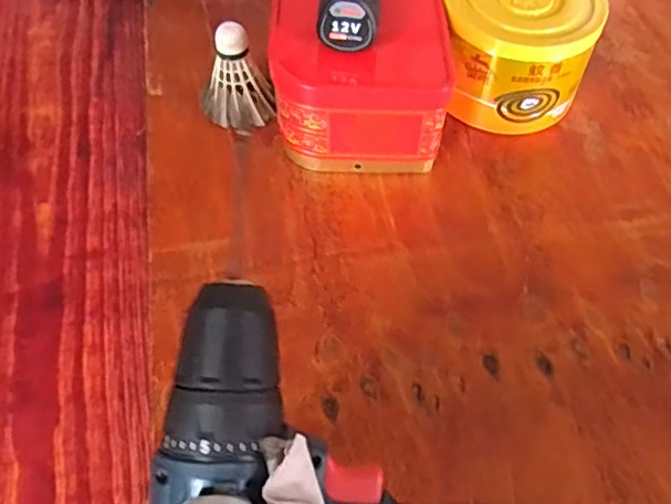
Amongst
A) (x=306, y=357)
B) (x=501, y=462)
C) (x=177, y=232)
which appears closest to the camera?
(x=501, y=462)

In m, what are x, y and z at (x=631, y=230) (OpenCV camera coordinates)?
(0.240, -0.017, 0.510)

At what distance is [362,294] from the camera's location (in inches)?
18.83

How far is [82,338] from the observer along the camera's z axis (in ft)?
1.506

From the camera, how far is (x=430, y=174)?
0.544 meters

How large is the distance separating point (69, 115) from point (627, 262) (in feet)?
1.603

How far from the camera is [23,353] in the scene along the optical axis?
0.453 meters

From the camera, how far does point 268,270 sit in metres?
0.490

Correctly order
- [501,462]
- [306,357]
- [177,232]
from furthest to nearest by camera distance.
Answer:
1. [177,232]
2. [306,357]
3. [501,462]

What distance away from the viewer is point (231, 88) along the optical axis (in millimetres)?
552

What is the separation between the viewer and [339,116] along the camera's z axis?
0.496m

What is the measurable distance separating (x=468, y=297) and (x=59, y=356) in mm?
290

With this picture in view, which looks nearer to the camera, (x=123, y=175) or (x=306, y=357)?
(x=306, y=357)

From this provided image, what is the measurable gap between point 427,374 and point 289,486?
0.702 ft

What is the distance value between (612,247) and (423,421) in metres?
0.214

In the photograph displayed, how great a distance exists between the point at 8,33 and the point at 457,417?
554 mm

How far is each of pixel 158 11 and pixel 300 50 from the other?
242mm

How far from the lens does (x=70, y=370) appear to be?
0.446 metres

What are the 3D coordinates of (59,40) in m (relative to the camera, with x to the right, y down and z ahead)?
(-0.269, -0.206, 0.641)

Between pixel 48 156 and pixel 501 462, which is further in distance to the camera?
pixel 48 156

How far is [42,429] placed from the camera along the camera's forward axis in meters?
0.423

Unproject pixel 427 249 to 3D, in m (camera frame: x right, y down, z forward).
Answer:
(0.072, -0.002, 0.500)
